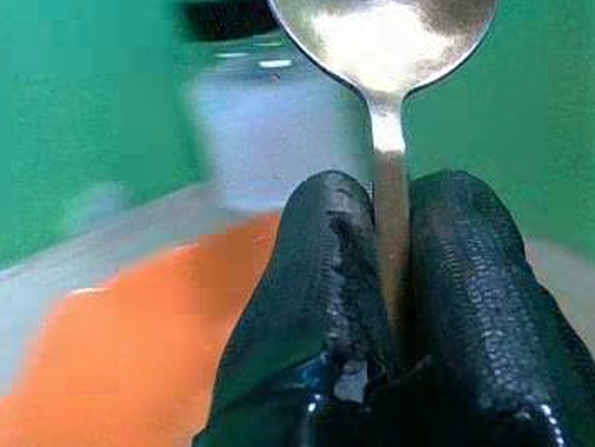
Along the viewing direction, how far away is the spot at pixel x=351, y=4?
Depth: 112mm.
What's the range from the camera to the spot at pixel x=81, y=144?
Looks like 463mm.
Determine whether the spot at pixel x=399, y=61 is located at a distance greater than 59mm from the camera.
yep
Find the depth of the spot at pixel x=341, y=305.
It's 66mm away.
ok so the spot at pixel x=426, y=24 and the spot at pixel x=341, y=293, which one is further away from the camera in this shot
That would be the spot at pixel x=426, y=24.
